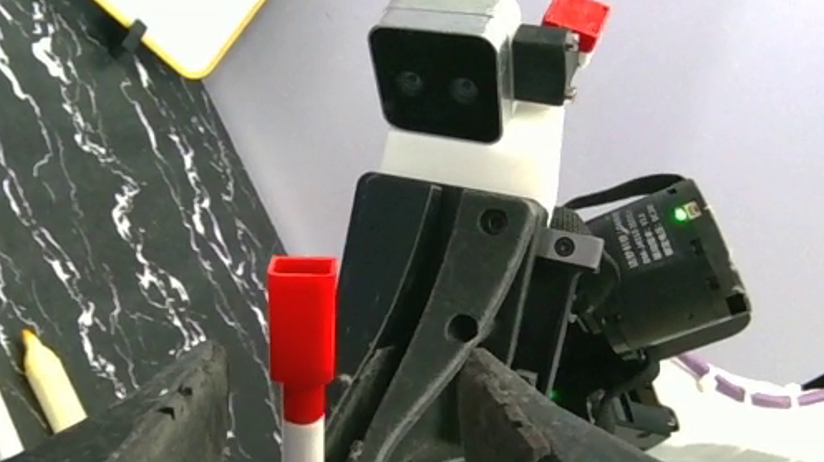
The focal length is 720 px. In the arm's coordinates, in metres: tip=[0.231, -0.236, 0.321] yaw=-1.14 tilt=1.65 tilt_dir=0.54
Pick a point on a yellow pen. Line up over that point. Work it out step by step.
Yellow pen: pixel (50, 381)
Spot straight below the gripper: left of the image
Gap right in the image ≈ 0.100 m
Gap up in the image ≈ 0.187 m
Image right, in the arm's axes = (cos(yaw), sin(yaw)) = (cos(-1.14), sin(-1.14)) = (0.418, -0.909)
Image up, in the arm's axes = (-sin(yaw), cos(yaw)) = (0.909, 0.418)
Move = gap right × image right + gap up × image up = 0.100 × (0.418, -0.909) + 0.187 × (0.909, 0.418) = (0.212, -0.013) m
Goal = tip + move = (0.231, -0.236) + (0.212, -0.013) = (0.443, -0.249) m
Length of the move = √(0.212² + (-0.013)²) = 0.212 m
Lined up already (within 0.02 m)? 0.212 ≥ 0.02, so no
